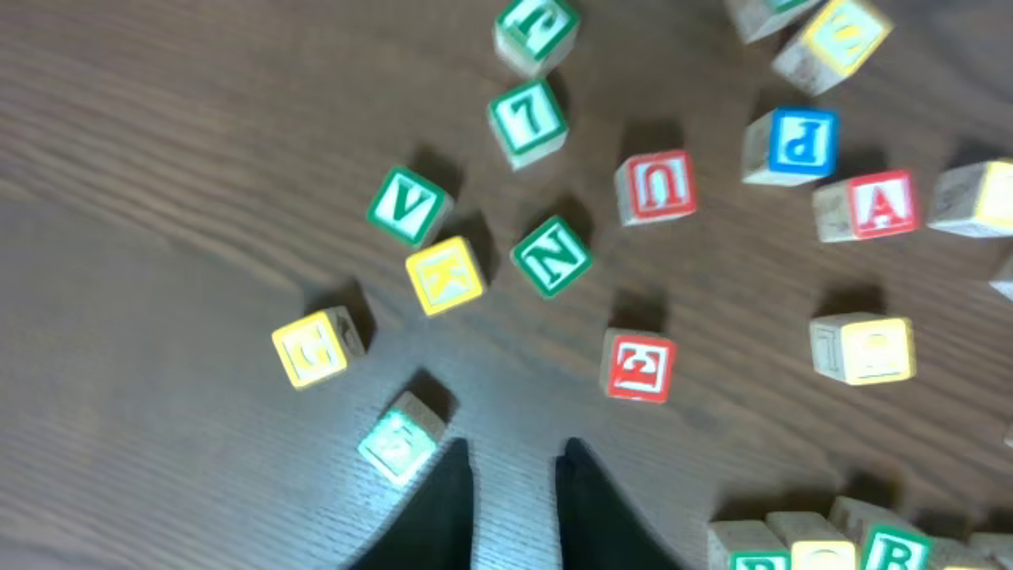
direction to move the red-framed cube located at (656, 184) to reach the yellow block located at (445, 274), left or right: left
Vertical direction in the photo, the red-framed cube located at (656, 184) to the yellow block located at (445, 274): down.
